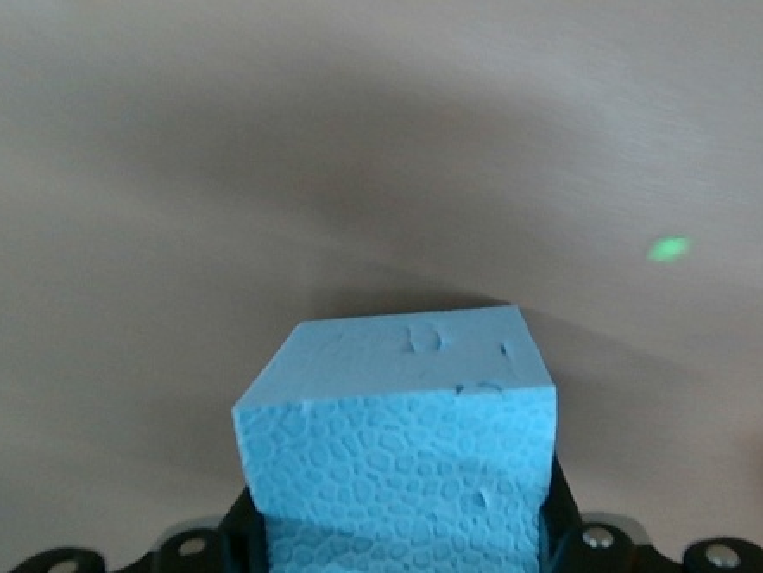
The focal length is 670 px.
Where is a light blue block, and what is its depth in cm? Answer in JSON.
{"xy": [396, 434], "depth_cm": 12.1}
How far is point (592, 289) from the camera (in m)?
0.185
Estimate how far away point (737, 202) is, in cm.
18.1
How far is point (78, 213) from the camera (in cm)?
18.2
